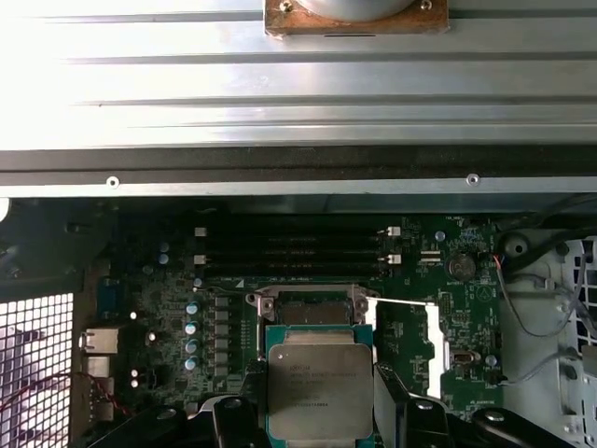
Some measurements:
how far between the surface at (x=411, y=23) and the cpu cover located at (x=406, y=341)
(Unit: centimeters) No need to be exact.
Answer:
26 centimeters
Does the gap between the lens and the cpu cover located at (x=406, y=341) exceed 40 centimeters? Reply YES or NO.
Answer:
NO
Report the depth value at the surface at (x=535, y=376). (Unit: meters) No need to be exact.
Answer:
0.29 meters
